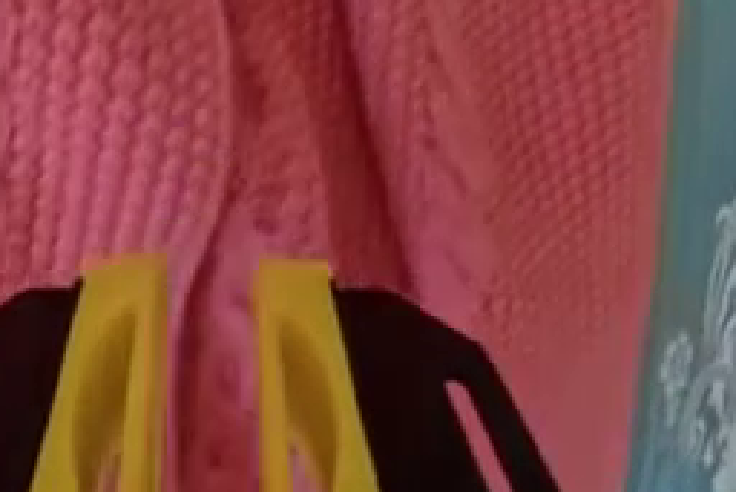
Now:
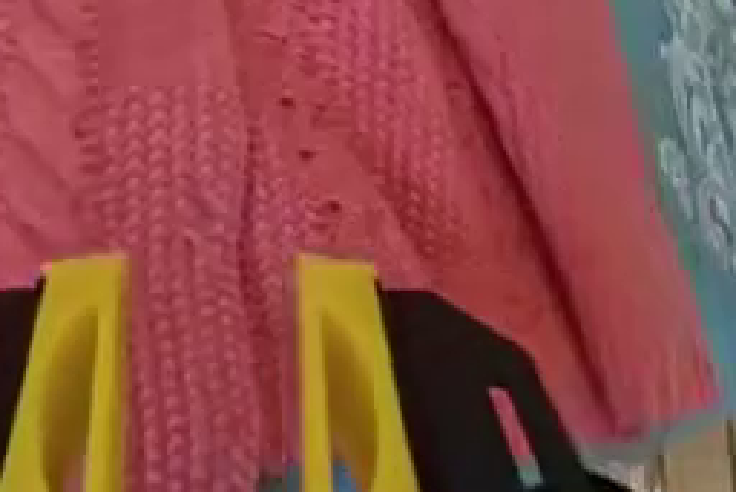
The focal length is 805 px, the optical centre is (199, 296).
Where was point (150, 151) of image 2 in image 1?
out of view
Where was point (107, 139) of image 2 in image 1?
out of view
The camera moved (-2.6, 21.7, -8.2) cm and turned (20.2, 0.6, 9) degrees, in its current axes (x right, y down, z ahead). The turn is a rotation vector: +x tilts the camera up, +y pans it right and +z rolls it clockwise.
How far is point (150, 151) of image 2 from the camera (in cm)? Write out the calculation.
In image 1: out of view, so can't triangulate
Depth by eye ≈ 24.1 cm
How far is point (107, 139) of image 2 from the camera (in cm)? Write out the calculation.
In image 1: out of view, so can't triangulate
Depth by eye ≈ 23.5 cm
